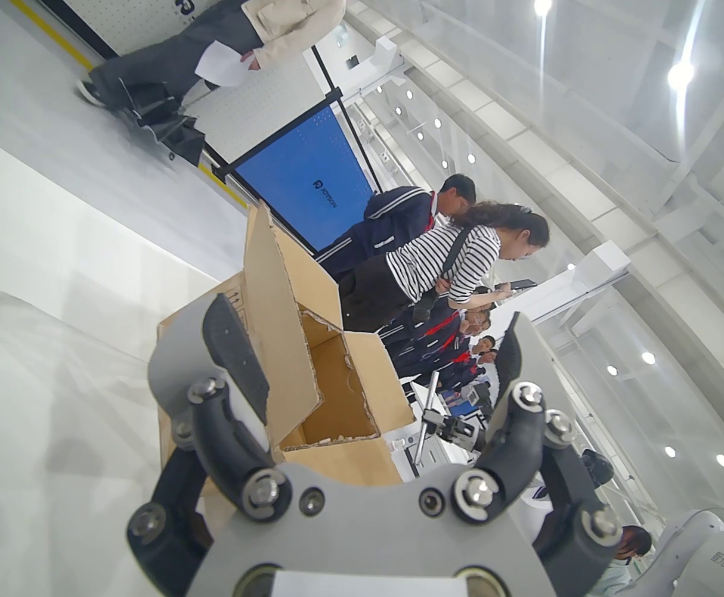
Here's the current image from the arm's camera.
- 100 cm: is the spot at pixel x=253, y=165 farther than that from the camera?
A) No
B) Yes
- B) Yes
